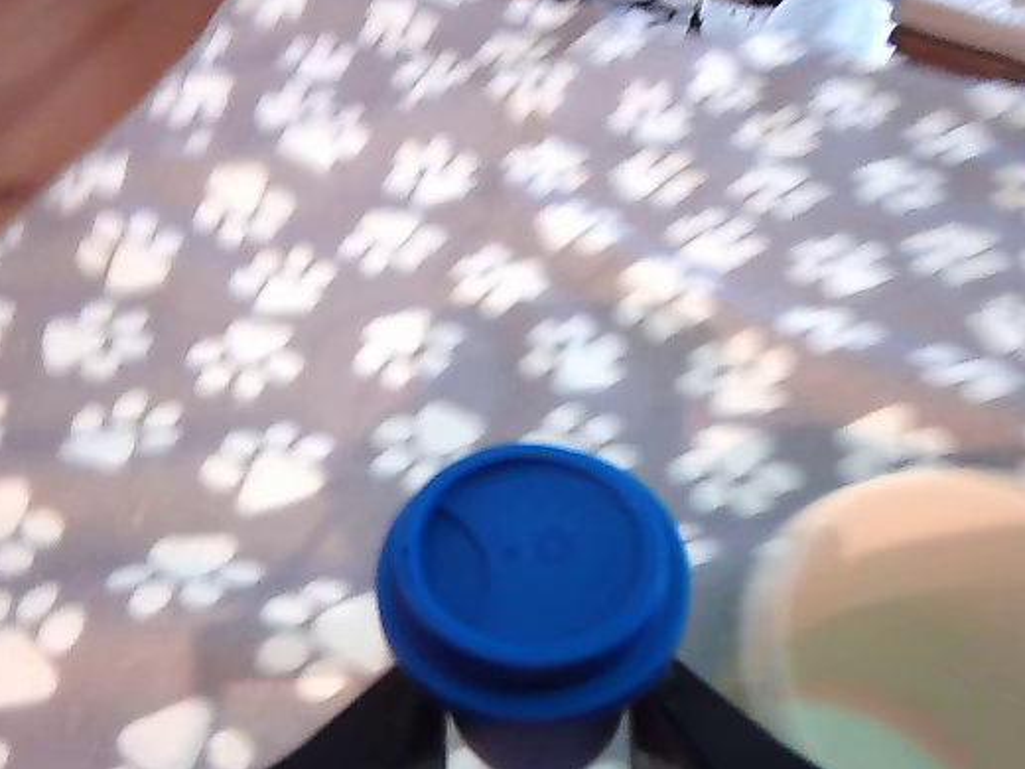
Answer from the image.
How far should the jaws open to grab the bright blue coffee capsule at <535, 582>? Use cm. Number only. 3.3
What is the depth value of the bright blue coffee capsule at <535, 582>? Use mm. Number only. 95
